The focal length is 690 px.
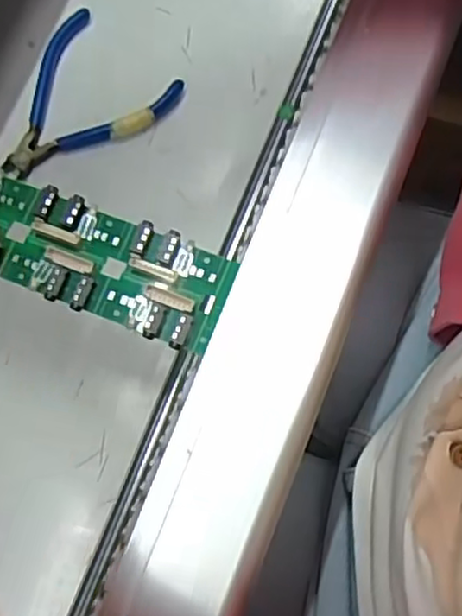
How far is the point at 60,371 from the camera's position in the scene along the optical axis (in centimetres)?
37.6

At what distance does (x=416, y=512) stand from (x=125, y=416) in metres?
0.16

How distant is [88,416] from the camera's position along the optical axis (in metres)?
0.37

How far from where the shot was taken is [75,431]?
1.211 ft

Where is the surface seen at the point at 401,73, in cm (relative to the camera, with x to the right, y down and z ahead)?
(7.2, -9.9, 30.2)

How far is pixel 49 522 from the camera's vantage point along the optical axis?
0.35m

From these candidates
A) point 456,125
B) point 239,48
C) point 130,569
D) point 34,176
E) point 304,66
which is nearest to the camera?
point 130,569

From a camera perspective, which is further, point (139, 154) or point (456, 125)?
point (456, 125)

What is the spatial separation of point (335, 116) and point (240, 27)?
176 mm

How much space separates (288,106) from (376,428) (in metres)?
0.19

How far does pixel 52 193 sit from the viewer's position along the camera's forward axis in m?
0.29

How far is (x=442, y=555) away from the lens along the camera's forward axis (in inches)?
11.33

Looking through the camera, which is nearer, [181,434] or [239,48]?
[181,434]

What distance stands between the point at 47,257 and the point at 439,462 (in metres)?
0.18

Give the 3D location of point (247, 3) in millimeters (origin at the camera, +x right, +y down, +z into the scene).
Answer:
(10, -188, 440)

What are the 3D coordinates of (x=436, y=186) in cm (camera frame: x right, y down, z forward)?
(27.5, -16.2, 94.5)

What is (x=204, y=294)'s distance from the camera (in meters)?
0.28

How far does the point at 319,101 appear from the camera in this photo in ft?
1.00

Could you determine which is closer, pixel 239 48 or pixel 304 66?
pixel 304 66

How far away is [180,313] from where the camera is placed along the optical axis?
27.4 cm

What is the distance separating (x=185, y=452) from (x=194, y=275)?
0.07 m

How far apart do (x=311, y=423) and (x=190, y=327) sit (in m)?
0.06

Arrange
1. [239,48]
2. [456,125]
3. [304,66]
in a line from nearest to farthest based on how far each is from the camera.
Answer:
[304,66] → [239,48] → [456,125]
